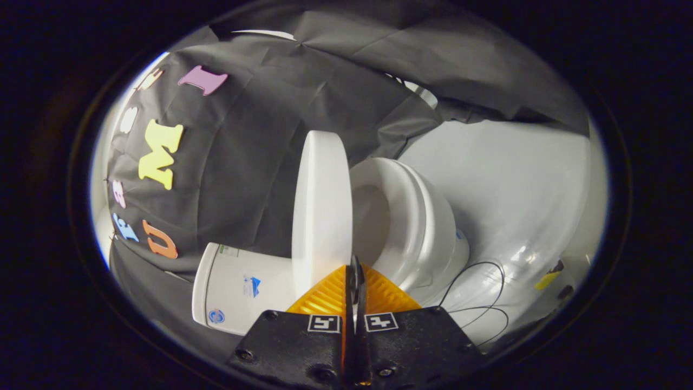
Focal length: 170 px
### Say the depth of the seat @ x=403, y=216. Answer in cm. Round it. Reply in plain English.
Close to 25 cm.

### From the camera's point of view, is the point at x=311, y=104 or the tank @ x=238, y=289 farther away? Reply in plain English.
It's the point at x=311, y=104.

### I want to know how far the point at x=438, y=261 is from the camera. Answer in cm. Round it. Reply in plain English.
Around 24 cm.

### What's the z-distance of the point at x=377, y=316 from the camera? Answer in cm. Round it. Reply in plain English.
Maybe 7 cm.

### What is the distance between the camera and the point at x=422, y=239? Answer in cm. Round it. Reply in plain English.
The camera is 22 cm from the point at x=422, y=239.

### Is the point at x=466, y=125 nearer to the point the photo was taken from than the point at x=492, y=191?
No.

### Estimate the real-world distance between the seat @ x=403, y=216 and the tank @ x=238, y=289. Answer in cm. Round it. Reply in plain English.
Roughly 49 cm.

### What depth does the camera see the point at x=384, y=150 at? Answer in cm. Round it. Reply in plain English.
Maybe 111 cm.

